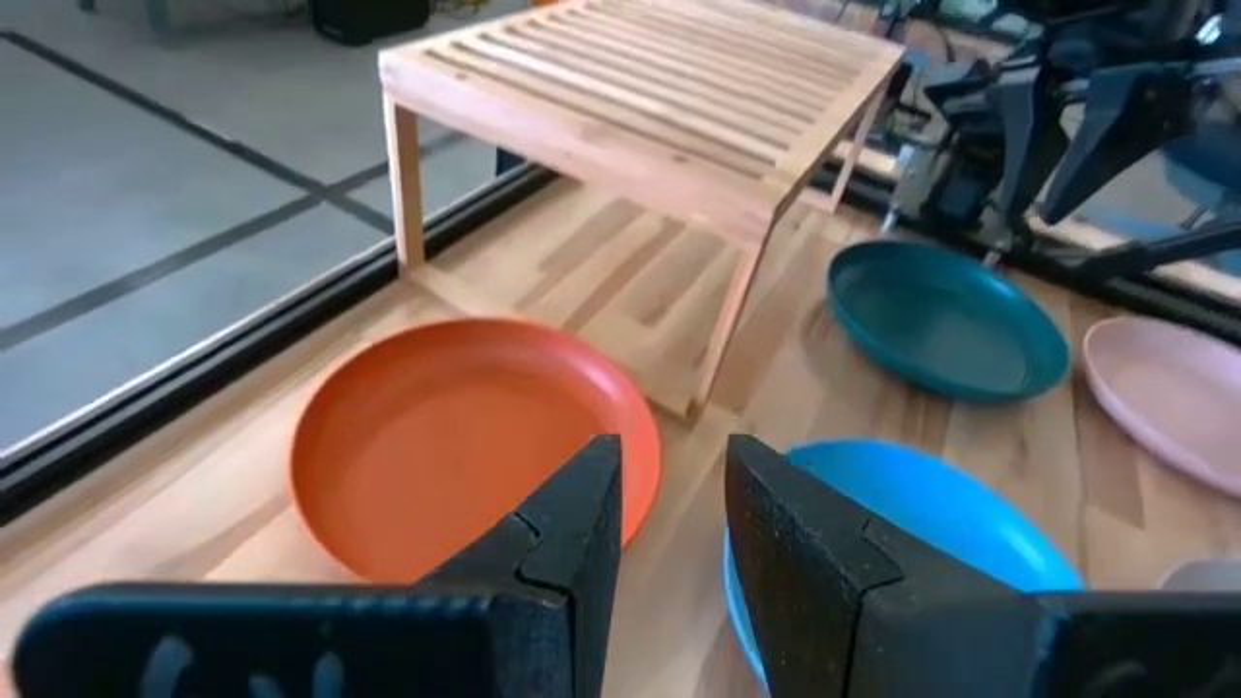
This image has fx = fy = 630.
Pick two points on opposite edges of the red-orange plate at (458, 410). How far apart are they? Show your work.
Actual size ~ 19.5 cm
Edges: (291, 477), (648, 411)
Size in the image = sqrt((648 - 291)**2 + (477 - 411)**2) = 363 px
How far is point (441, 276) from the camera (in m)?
0.48
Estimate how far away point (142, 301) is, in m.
1.60
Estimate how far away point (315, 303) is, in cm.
42.0
